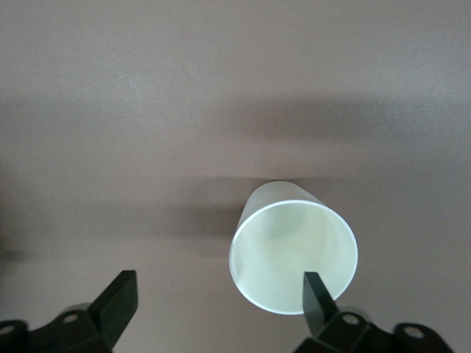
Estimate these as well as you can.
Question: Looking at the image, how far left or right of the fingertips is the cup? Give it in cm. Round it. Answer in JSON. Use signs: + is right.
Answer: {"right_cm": 5}

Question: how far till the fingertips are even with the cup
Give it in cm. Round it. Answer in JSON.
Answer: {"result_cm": 9}

